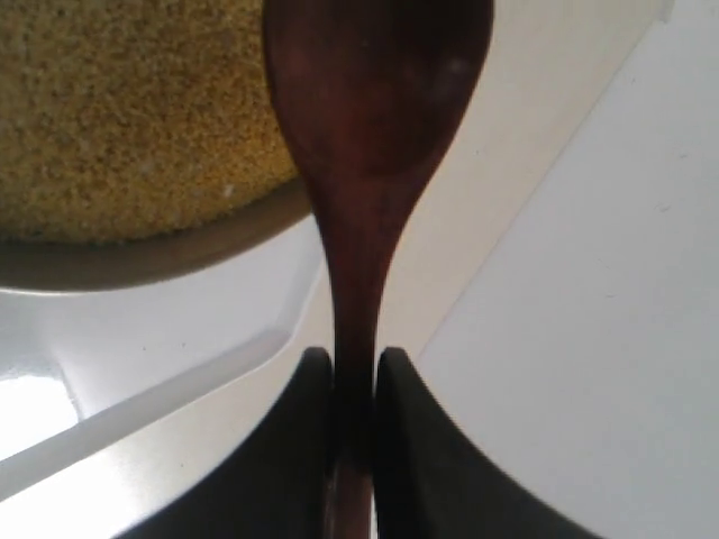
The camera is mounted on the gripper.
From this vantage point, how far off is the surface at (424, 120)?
9.7 centimeters.
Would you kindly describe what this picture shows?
A dark reddish-brown spoon is held upright in the view between two black gripper fingers, with a round container of grainy golden-brown material at the upper left and pale surfaces around it.
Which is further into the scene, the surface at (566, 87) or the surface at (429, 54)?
The surface at (566, 87).
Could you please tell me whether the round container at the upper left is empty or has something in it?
It has a grainy, golden-brown material in it.
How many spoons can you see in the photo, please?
There is one spoon in view.
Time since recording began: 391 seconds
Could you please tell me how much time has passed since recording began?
391 seconds
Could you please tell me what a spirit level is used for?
A spirit level is used to check whether a surface is perfectly horizontal or vertical.
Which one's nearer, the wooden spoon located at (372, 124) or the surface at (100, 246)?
The wooden spoon located at (372, 124).
